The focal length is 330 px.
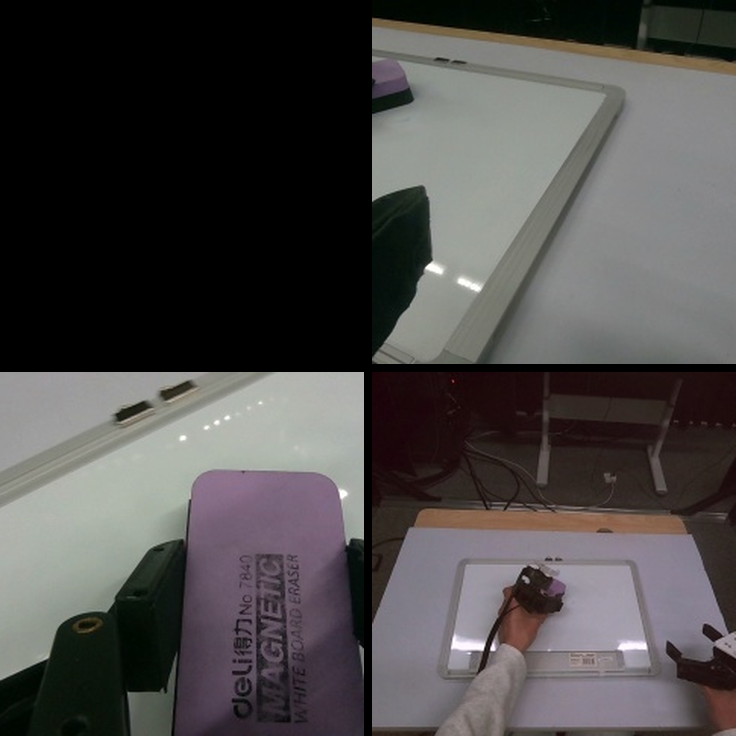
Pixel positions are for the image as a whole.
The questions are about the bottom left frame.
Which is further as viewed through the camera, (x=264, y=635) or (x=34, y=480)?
(x=34, y=480)

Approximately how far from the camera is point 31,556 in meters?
0.147

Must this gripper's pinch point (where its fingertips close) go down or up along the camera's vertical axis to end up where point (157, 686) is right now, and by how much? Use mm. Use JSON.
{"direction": "down", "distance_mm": 22}

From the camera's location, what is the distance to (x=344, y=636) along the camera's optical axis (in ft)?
0.252

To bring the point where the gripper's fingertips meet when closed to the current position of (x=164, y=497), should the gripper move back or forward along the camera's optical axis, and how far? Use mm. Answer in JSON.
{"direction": "forward", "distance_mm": 38}

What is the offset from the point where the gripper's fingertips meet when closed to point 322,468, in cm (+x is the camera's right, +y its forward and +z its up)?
(3.5, 3.0, 4.6)

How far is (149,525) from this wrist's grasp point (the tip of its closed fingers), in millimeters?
56

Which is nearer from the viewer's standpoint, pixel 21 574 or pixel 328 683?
pixel 328 683

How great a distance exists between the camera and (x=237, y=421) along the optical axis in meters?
0.158

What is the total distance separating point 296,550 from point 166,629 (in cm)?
4.1

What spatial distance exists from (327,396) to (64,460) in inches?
5.19

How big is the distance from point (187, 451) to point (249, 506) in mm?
72

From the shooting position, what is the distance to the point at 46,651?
0.427 ft

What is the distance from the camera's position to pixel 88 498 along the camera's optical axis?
0.154 m

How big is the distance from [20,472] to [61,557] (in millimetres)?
51

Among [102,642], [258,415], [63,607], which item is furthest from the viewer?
[258,415]

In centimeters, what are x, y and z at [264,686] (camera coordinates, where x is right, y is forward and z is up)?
(1.9, 7.4, -3.1)

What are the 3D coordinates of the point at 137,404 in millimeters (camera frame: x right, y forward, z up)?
(-21, 169, 74)

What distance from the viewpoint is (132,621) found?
0.070m

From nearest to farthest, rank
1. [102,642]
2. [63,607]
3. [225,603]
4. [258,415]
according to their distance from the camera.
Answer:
[102,642] < [225,603] < [63,607] < [258,415]

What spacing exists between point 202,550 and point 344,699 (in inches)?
2.02

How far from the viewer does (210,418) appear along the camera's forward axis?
162 mm

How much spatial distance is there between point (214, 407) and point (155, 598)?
127 mm

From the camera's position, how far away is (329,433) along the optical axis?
147 mm

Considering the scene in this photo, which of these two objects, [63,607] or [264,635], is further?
[63,607]

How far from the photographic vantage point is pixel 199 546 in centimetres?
9.2

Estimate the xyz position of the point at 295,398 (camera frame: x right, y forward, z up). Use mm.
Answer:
(57, 159, 79)
